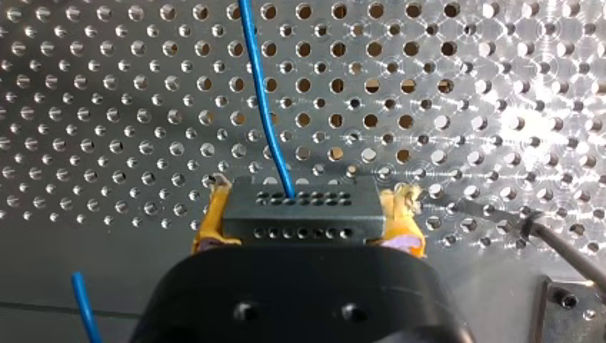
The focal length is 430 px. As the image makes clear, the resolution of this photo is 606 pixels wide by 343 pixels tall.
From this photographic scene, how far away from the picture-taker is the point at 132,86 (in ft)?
0.878

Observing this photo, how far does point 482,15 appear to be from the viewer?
246mm

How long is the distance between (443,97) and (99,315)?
274 millimetres

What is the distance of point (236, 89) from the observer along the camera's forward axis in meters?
0.264

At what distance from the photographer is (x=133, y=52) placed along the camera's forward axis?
0.865 ft

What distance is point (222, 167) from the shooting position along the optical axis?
10.81 inches

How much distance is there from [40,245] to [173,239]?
0.324 ft

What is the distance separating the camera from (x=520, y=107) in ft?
0.833

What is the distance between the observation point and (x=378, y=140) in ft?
0.861

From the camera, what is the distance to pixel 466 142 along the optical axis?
0.262 meters

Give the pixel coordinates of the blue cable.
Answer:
(263, 100)

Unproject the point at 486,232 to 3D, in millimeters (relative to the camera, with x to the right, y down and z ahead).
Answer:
(115, 31, 273)

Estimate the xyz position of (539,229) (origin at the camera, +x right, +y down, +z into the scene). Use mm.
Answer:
(144, 28, 265)

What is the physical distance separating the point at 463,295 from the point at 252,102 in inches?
7.30

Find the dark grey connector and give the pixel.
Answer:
(303, 217)

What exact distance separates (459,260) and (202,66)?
0.666 ft
